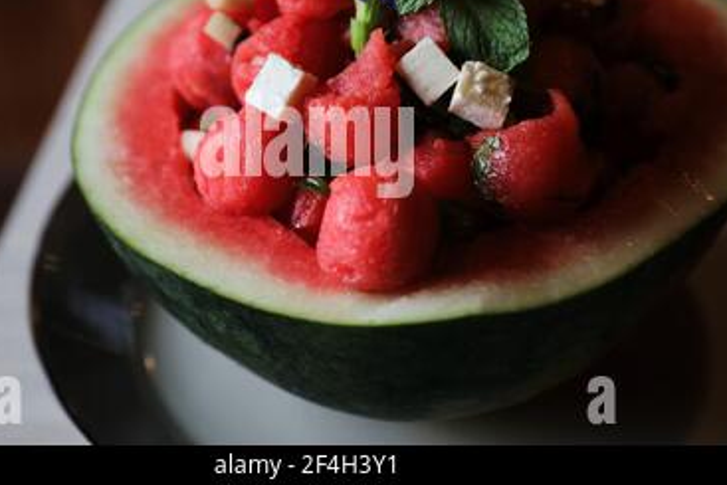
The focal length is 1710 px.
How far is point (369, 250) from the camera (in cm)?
45.0
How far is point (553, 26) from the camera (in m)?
0.501
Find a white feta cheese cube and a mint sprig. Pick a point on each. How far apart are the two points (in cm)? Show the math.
White feta cheese cube: pixel (278, 86), depth ~ 47.4 cm
Mint sprig: pixel (486, 22), depth ~ 46.9 cm
Offset across the image ~ 6.0 cm
Depth offset = 47.4 - 46.9 = 0.5 cm
Distance = sqrt(offset across the image**2 + depth offset**2) = sqrt(6.0**2 + 0.5**2) = 6.0 cm
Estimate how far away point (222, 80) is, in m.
0.514
